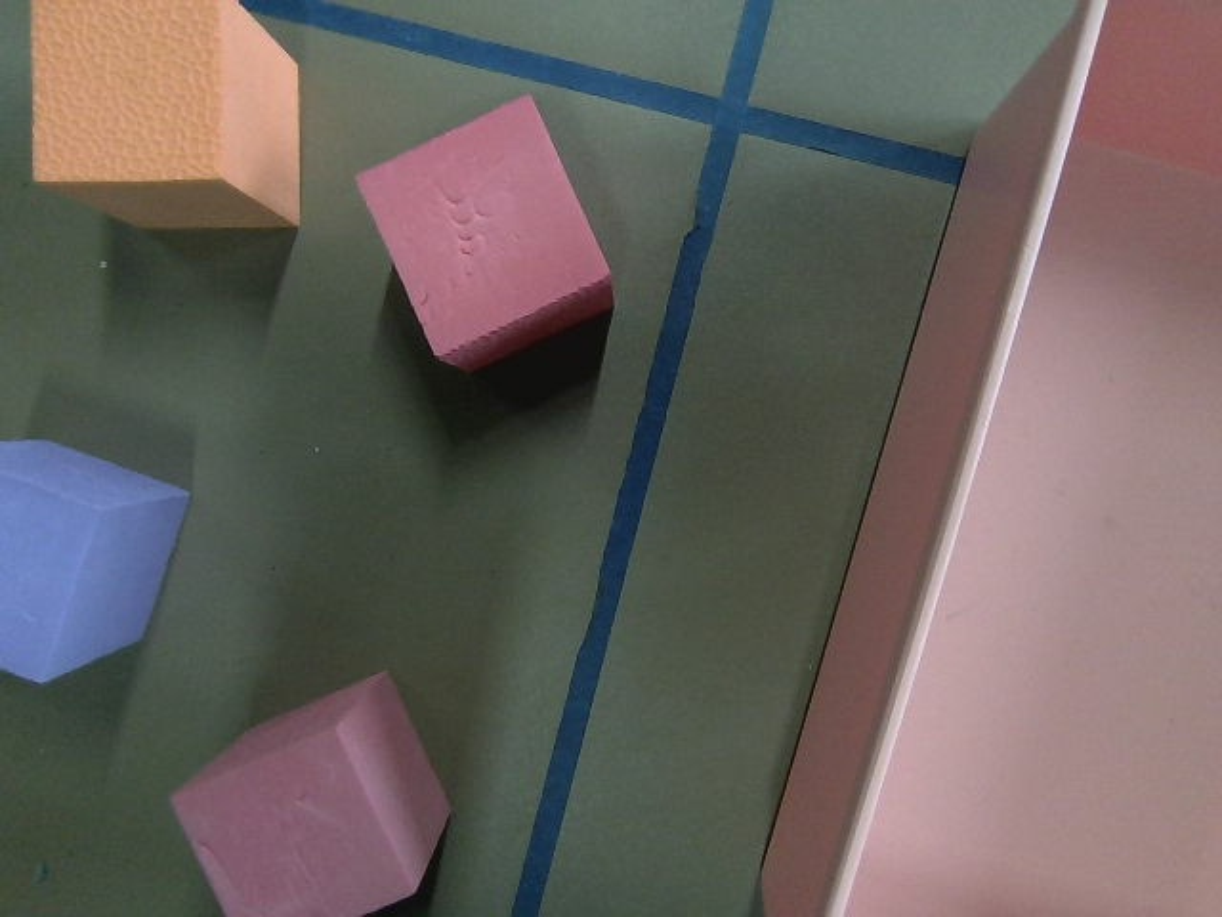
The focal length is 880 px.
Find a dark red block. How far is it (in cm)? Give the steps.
Position in the image: (487, 232)
Edge pixels: (400, 277), (578, 197)
Size in the image = √((578 - 400)² + (277 - 197)²) = 195 px
Actual size ≈ 6.1 cm
Depth = focal length × actual size / size in the image = 880 × 6.1 / 195 = 27.5 cm
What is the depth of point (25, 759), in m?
0.343
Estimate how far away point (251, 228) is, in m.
0.334
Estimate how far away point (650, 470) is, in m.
0.334
